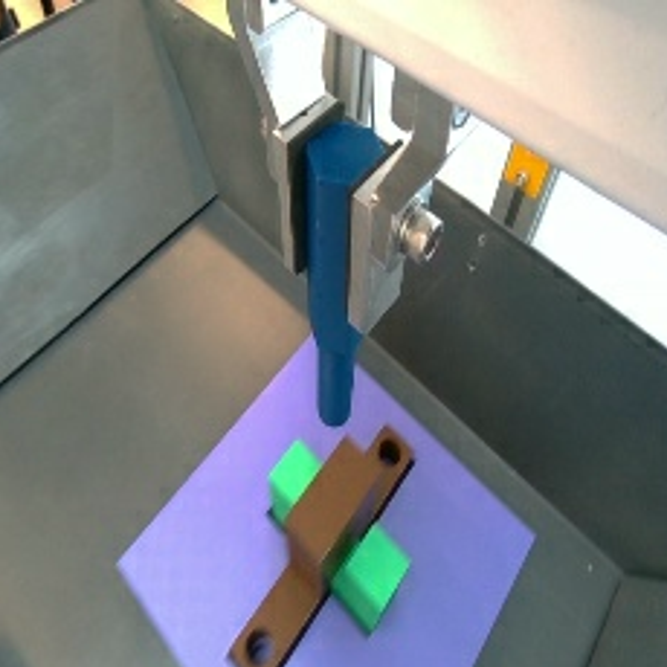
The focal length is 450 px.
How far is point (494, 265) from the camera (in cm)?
37.8
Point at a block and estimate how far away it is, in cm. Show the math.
Pixel: (369, 578)
Endpoints: (348, 609), (395, 547)
Size in the image = √((395 - 348)² + (609 - 547)²) = 78 px
True size ≈ 5.4 cm
Distance = focal length · true size / size in the image = 450 · 5.4 / 78 = 31.2 cm
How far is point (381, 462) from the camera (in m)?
0.39
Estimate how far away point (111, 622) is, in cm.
37.3
